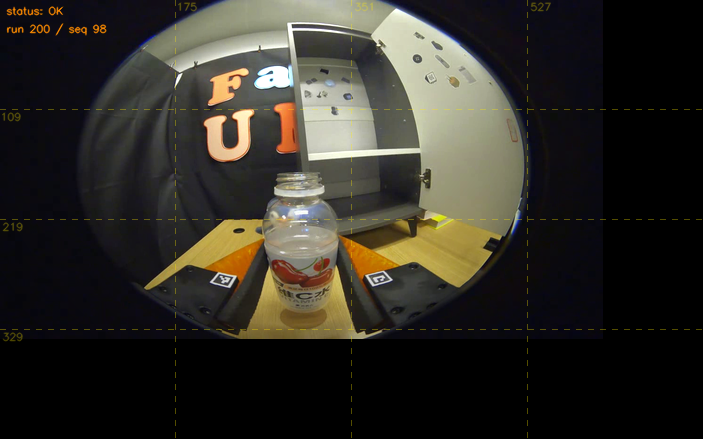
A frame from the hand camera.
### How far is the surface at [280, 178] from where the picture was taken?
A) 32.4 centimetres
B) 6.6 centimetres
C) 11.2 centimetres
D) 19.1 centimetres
C

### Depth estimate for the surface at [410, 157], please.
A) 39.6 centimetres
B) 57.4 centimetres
A

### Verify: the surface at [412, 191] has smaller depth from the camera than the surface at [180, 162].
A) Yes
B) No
A

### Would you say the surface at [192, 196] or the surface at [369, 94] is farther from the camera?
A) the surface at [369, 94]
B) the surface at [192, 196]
B

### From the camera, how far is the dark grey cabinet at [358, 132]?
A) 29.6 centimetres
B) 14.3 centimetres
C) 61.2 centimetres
C

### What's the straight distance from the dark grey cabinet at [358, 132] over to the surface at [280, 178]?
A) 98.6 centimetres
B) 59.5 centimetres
B

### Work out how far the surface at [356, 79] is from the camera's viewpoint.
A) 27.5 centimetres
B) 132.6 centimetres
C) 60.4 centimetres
C

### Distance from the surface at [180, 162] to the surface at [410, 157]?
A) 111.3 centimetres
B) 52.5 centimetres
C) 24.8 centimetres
A

